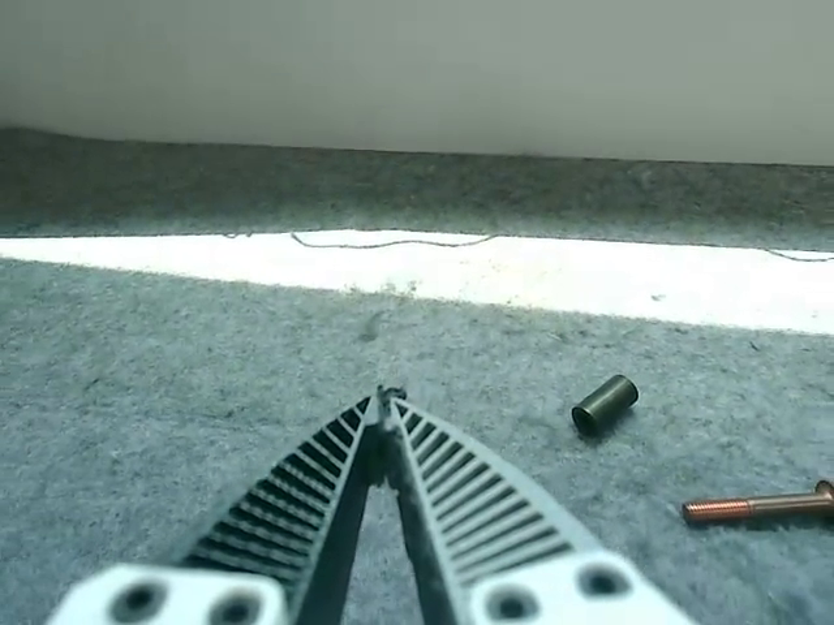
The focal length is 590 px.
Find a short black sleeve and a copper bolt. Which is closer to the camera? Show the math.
Short black sleeve: pixel (606, 405), depth ≈ 30.6 cm
Copper bolt: pixel (759, 505), depth ≈ 27.2 cm
Comparison: 27.2 < 30.6
Answer: copper bolt
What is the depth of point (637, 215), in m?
0.447
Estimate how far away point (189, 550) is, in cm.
8.4
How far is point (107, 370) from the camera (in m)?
0.352
